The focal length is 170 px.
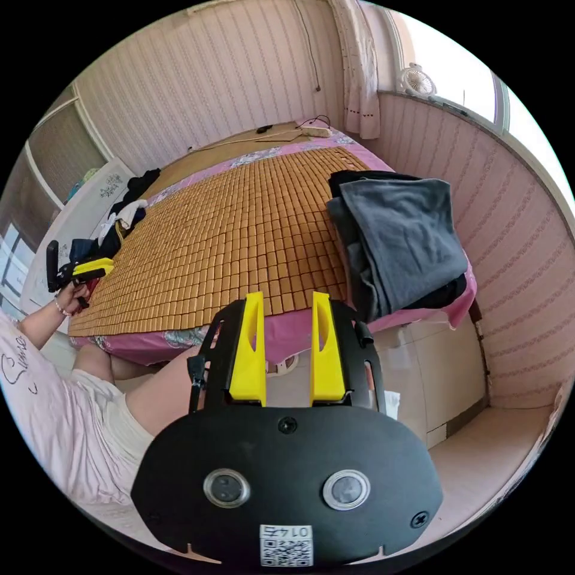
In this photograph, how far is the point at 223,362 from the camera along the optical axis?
0.068 metres

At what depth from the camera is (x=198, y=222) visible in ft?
1.581

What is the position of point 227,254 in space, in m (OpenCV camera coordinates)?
(-0.142, -0.089, 0.382)

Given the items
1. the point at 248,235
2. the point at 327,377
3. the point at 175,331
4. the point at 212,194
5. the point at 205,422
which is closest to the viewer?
the point at 205,422

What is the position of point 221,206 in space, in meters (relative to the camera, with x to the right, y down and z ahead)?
(-0.220, -0.285, 0.496)

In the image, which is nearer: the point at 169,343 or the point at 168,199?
the point at 169,343

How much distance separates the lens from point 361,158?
51.8 centimetres

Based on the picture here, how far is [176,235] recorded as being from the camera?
48.2cm

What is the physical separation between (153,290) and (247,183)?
48.4 centimetres

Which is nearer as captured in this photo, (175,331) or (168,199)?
(175,331)

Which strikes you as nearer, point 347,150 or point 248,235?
point 248,235

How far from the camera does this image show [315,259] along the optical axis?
1.079 feet

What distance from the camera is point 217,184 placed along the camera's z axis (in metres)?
0.595

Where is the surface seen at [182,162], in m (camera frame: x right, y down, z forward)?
(-0.914, -1.129, 1.031)

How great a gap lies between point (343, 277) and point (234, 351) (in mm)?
266

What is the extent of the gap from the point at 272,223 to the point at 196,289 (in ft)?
0.805

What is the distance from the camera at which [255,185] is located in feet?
1.693

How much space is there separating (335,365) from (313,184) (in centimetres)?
54.0

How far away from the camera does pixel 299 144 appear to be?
2.219 feet

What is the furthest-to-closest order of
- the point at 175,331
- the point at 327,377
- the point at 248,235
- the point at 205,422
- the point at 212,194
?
1. the point at 212,194
2. the point at 248,235
3. the point at 175,331
4. the point at 327,377
5. the point at 205,422

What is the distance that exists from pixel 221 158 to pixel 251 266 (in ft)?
3.077

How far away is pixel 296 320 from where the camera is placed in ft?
0.942

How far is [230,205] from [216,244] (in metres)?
0.173
